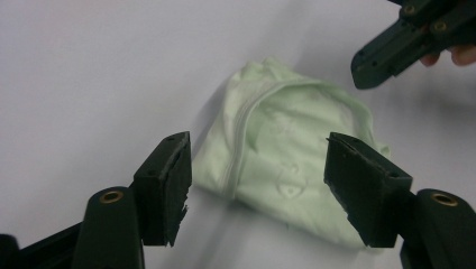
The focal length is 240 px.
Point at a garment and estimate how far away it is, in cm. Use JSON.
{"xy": [281, 163], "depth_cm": 16.6}
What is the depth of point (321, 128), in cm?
17.5
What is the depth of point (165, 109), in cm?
19.1
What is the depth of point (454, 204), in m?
0.062
